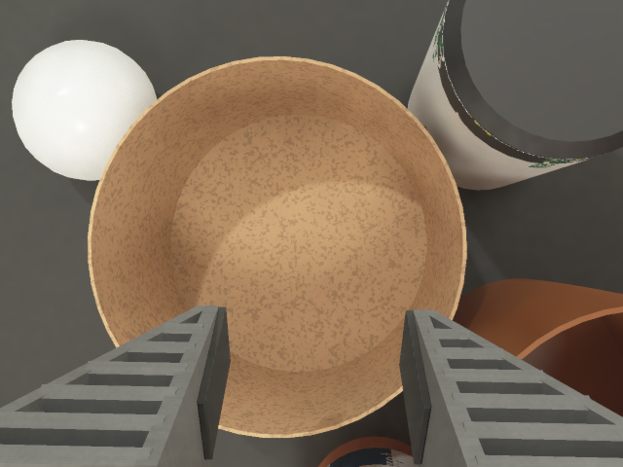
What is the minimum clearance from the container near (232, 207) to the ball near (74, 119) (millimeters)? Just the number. 13
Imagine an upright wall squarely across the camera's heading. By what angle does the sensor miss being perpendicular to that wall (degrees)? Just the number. 4
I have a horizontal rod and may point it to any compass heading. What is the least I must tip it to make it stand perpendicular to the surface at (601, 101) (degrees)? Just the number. 90
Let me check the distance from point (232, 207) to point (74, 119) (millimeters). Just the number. 81
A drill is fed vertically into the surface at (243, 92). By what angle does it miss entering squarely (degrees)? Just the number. 89
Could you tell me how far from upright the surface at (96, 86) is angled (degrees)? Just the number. 56
